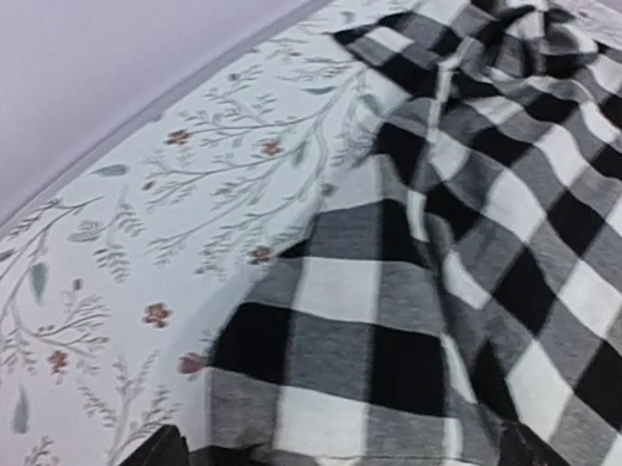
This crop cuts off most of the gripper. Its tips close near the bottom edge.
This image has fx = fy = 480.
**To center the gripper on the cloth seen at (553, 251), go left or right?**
right

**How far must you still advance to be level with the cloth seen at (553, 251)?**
188 mm

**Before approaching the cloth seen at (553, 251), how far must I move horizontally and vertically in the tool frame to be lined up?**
136 mm right / 62 mm down

